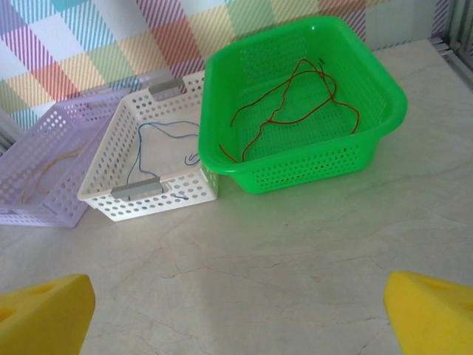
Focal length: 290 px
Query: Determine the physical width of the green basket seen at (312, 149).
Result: about 0.266 m
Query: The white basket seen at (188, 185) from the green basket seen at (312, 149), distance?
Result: about 0.183 m
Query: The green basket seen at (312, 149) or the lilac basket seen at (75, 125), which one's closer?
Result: the green basket
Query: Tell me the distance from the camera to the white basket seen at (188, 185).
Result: about 0.418 m
